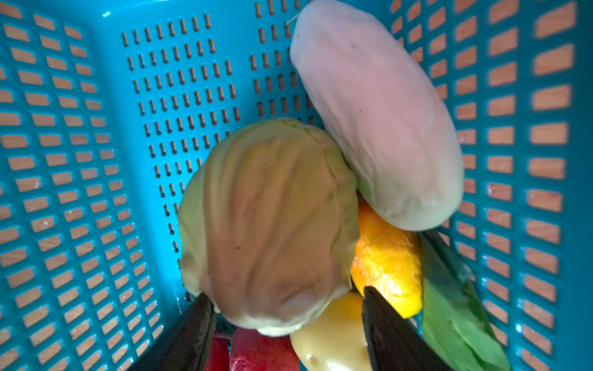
depth offset the orange mango seen at (388, 263) relative to the pale cucumber seen at (378, 122):
30 mm
the surface at (106, 78)–the pale cucumber seen at (378, 122) distance:
189 mm
range to the surface at (58, 264):
120 mm
